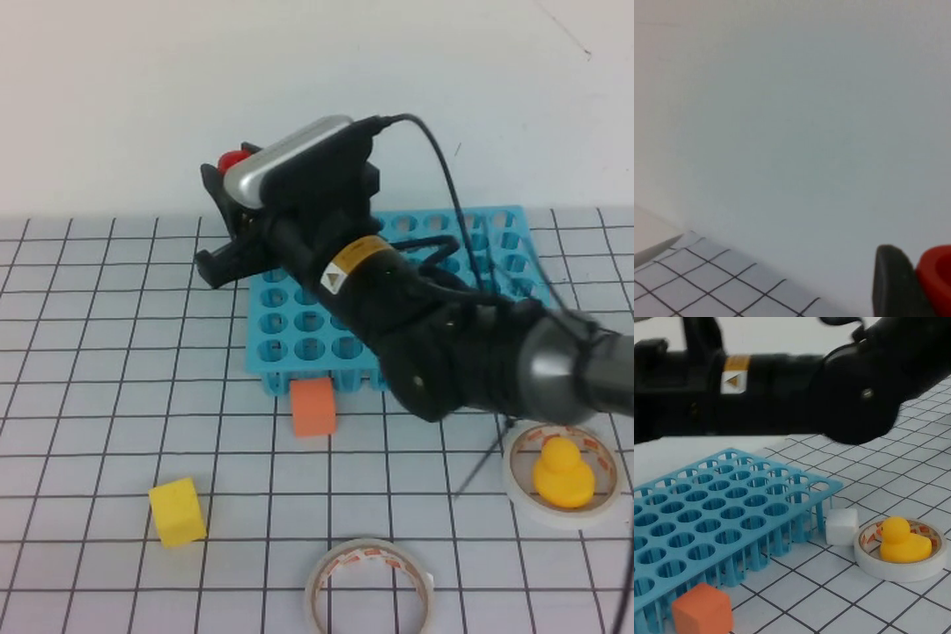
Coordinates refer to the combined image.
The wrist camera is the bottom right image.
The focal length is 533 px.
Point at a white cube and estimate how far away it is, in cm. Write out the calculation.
Position in the image: (840, 526)
Edges: (842, 508), (842, 545)
Span in the image = 545 − 508 = 37 px
Actual span ≈ 4.0 cm
Depth = focal length × actual span / span in the image = 533 × 4.0 / 37 = 57.6 cm
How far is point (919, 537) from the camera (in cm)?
53.4
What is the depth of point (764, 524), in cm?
54.5
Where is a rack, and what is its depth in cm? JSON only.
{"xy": [690, 528], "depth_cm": 53.4}
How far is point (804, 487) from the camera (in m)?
0.60
